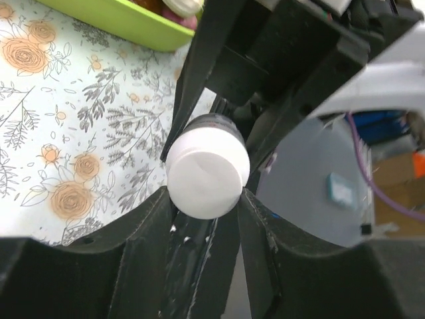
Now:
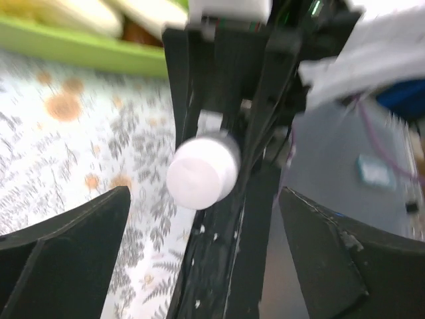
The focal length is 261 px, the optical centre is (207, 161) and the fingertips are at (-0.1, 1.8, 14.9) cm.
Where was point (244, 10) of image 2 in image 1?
out of view
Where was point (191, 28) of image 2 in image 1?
out of view
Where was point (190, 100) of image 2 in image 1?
[209, 72]
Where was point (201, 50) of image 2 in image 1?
[247, 14]
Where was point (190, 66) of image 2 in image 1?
[228, 32]
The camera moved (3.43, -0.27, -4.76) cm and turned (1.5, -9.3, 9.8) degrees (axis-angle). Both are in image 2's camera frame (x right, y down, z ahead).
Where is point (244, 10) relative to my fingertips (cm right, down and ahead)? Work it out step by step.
Match in image 1: out of view, so can't triangulate
Depth by eye ≈ 18.3 cm
Right of the camera = (x - centre x) * depth / focal length = (244 - 207) * 18.3 / 261 = 2.6 cm
Down from the camera = (y - centre y) * depth / focal length = (10 - 161) * 18.3 / 261 = -10.6 cm
From the fingertips = (right, down, depth) - fingertips = (2.6, -10.6, 18.3) - (-0.1, 1.8, 14.9) = (2.7, -12.4, 3.4) cm
Between the fingers? no
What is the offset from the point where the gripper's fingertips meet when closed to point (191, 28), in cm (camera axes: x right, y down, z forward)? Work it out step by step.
Match in image 1: out of view, so can't triangulate
Depth by eye ≈ 18.8 cm
Right of the camera = (x - centre x) * depth / focal length = (191 - 207) * 18.8 / 261 = -1.2 cm
Down from the camera = (y - centre y) * depth / focal length = (28 - 161) * 18.8 / 261 = -9.6 cm
From the fingertips = (right, down, depth) - fingertips = (-1.2, -9.6, 18.8) - (-0.1, 1.8, 14.9) = (-1.1, -11.4, 3.9) cm
Between the fingers? no
